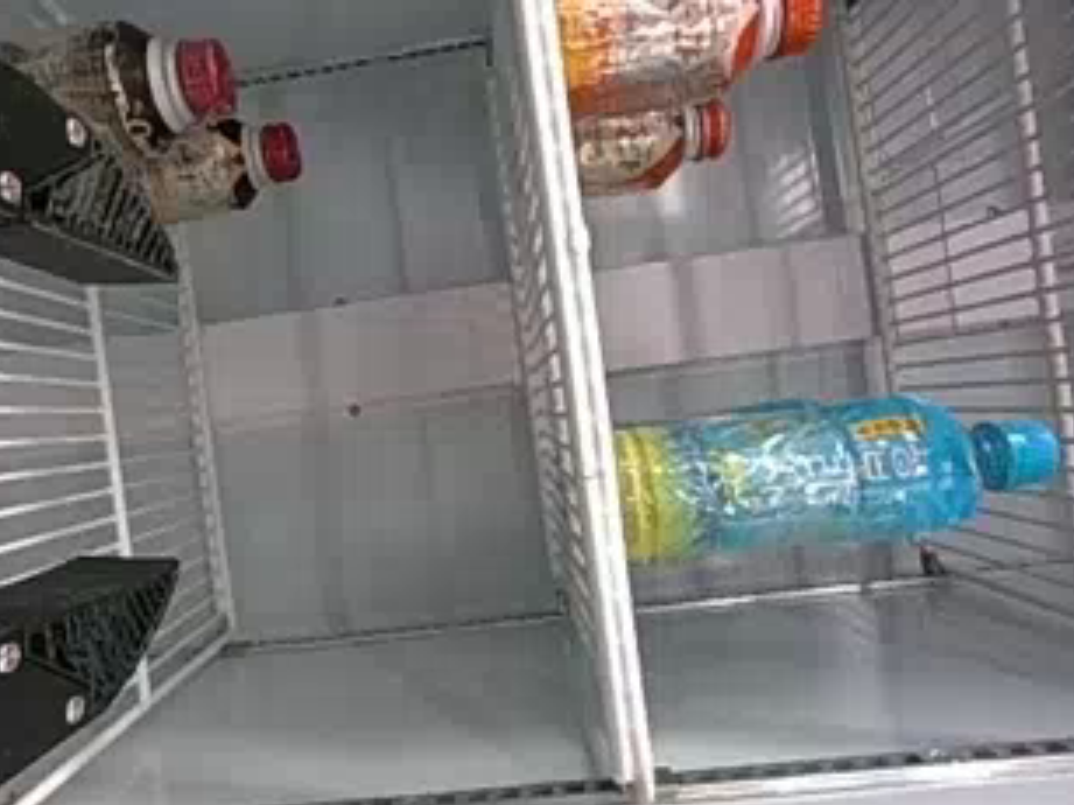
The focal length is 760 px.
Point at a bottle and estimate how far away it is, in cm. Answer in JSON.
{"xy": [785, 474], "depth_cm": 32.8}
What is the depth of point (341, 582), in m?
0.66
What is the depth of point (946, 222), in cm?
56.1
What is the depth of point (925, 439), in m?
0.33
